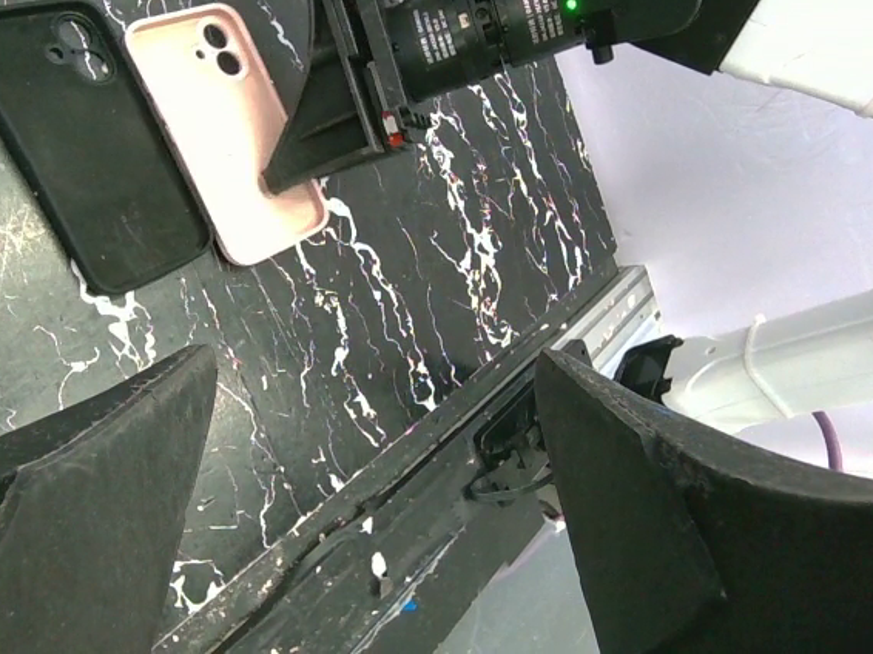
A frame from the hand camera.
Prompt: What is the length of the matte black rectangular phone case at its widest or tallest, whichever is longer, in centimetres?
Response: 15.3 centimeters.

